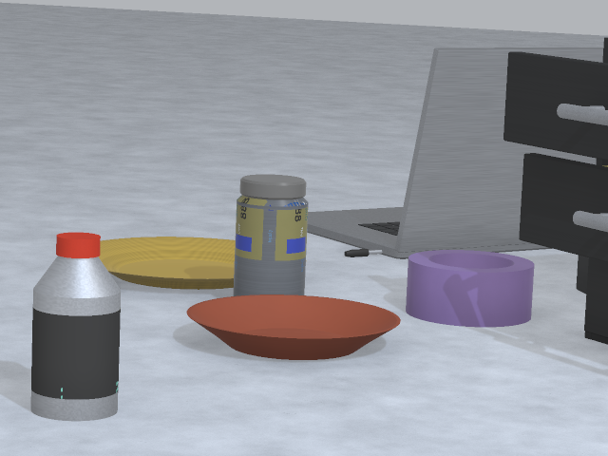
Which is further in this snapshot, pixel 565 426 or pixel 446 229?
pixel 446 229

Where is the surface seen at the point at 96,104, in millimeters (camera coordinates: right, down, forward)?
(-357, -213, 3450)

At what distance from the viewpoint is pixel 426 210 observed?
2.033 meters

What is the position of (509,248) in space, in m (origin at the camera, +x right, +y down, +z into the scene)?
(0.217, 0.022, 2.113)

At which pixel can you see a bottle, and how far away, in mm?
[76, 334], 1349 mm

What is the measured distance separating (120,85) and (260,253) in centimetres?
211.2

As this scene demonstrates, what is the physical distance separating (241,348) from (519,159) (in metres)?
0.590

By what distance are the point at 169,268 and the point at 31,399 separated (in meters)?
0.547

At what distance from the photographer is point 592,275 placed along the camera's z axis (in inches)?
65.71

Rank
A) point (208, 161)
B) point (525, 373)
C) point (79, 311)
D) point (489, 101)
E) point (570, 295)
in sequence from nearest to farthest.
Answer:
point (79, 311) → point (525, 373) → point (570, 295) → point (489, 101) → point (208, 161)

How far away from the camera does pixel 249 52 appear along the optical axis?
15.707 ft

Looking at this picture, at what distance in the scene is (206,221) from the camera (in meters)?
2.230

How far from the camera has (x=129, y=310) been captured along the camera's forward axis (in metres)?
1.733

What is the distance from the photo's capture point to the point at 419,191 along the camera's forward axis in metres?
2.019

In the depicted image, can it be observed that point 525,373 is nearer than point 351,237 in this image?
Yes

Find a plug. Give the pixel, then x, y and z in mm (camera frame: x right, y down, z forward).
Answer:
[361,253], at (59, 26, 2043)

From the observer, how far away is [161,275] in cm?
187.6

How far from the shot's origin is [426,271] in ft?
5.693

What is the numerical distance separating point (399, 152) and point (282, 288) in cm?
122.6
